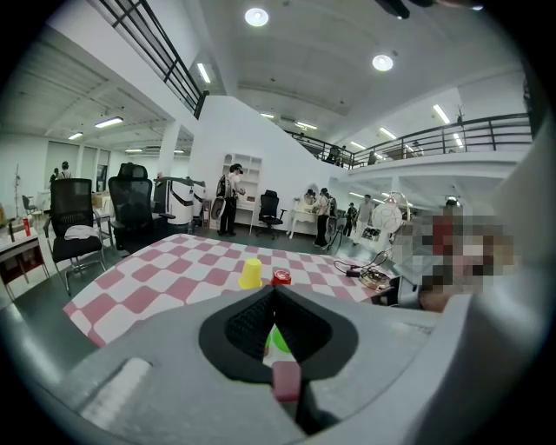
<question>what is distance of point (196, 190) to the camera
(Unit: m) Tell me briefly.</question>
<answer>It's roughly 2.71 metres from the lens.</answer>
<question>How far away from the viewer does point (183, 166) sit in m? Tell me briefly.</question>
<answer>4.86 metres from the camera.</answer>
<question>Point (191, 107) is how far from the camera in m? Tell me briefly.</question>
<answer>Somewhere near 2.61 metres.</answer>
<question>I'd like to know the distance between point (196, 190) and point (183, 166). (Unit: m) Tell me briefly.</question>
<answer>Around 3.47 metres, point to point.</answer>
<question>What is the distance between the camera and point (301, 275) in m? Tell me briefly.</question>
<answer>That's 0.48 metres.</answer>
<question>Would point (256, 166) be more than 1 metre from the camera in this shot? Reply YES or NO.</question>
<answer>YES.</answer>
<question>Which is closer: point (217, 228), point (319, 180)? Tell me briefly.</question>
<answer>Point (217, 228) is the nearer one.</answer>
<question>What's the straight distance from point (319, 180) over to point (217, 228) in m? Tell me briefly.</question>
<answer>~3.03 metres</answer>
